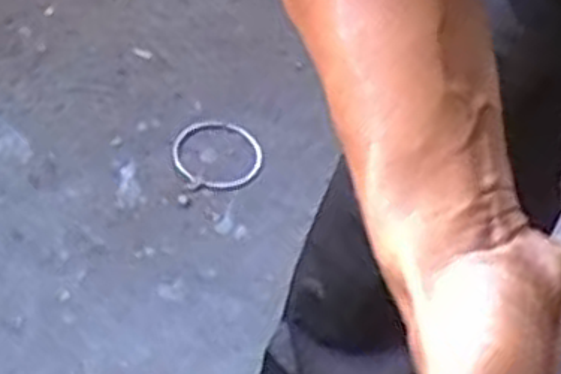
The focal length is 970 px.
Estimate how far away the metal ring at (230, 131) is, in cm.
108.8
